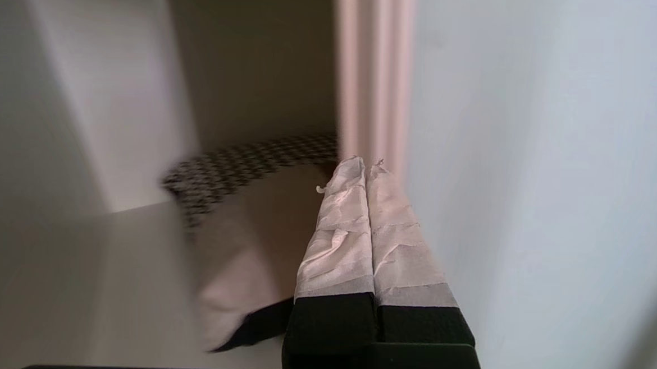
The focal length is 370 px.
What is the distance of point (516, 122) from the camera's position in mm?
225

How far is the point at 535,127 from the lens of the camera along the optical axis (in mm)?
228

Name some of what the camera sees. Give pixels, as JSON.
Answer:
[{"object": "white shelf", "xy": [136, 295]}, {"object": "cushion", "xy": [247, 228]}]

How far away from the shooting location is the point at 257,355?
1.311 ft

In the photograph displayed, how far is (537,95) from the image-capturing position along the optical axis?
0.724ft

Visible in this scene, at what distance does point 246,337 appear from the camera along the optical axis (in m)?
0.393
